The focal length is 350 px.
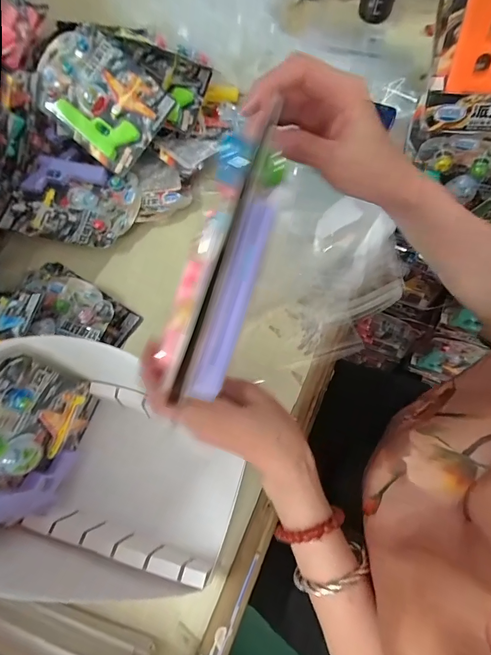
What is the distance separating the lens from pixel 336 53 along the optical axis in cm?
60.7

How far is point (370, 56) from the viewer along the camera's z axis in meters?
0.595

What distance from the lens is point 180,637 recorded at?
1.170 ft

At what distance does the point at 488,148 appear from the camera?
0.393 m

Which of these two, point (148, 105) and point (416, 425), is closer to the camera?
point (416, 425)

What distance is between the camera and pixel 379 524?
26.2 cm

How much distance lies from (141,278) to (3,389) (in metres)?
0.282

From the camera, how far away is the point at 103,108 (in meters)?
0.530

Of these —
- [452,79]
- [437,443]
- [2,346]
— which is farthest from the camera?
[452,79]

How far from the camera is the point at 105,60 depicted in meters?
0.513

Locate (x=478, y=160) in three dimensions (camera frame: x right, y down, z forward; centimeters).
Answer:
(27.5, -19.7, 41.0)

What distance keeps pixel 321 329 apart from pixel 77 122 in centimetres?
46.4

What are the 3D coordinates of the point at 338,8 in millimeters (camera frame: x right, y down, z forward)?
(198, -679, 741)

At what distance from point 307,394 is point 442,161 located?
1.062 ft

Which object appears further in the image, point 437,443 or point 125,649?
point 125,649

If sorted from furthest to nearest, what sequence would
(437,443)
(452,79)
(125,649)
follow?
(452,79) → (125,649) → (437,443)

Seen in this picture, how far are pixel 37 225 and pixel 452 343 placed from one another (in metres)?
0.802

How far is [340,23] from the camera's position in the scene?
71.9 centimetres

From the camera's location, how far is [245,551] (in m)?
0.366

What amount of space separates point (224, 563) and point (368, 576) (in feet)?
0.608

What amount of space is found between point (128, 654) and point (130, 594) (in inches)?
3.10

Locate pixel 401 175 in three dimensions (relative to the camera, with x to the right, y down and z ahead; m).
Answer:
(0.113, -0.110, 0.252)

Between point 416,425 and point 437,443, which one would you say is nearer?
point 437,443
